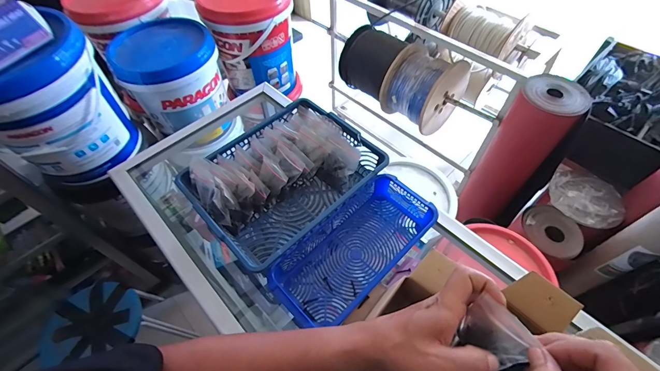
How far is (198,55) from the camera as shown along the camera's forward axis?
904mm

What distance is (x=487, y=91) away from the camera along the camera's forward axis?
1.93 m

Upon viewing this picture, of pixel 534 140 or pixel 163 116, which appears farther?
pixel 534 140

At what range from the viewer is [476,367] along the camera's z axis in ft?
0.88

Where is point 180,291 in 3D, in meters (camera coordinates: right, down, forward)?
(-0.795, 0.565, 1.658)

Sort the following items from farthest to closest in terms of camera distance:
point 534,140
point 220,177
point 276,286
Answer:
point 534,140 > point 220,177 > point 276,286

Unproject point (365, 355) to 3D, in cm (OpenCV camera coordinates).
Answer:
(3.4, 16.4, 30.2)

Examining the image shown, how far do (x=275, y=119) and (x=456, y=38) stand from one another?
109.6 centimetres

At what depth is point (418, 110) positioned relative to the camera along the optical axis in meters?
1.36

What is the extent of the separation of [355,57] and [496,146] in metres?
0.75

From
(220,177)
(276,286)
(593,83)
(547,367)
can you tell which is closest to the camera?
(547,367)

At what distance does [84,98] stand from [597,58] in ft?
6.68

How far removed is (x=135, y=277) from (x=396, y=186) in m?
1.47

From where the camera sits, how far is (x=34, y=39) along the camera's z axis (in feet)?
2.15

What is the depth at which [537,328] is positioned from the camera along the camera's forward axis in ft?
0.95

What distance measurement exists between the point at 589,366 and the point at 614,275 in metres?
1.30

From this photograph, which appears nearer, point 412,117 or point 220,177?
point 220,177

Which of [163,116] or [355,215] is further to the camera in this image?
[163,116]

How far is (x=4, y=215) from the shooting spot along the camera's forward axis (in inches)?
44.02

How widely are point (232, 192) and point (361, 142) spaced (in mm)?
238

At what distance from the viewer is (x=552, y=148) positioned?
46.06 inches

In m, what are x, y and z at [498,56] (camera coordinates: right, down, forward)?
(0.644, -0.492, 1.194)

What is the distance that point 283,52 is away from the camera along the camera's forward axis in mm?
1145
